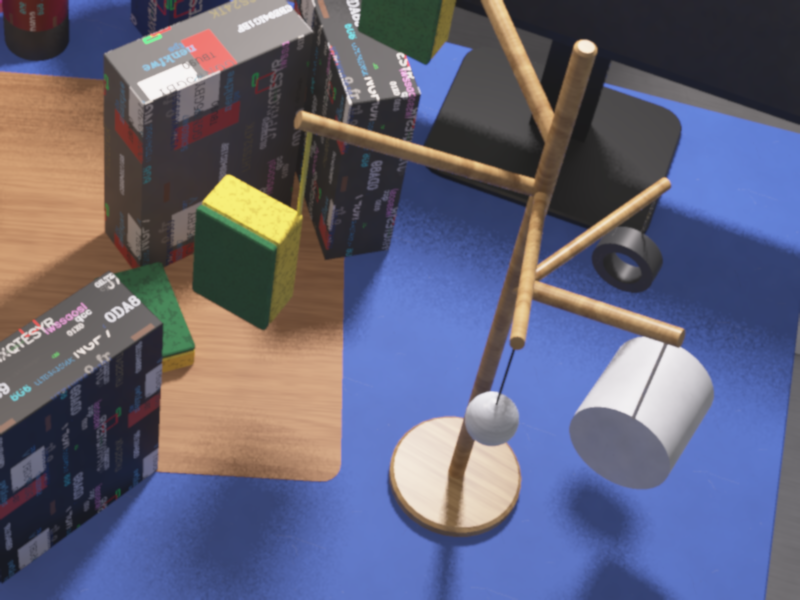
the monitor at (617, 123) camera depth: 1.7 m
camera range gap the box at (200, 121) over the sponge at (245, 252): 0.3 m
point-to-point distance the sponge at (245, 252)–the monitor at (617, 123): 0.6 m
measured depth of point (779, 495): 2.6 m
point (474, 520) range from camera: 1.5 m
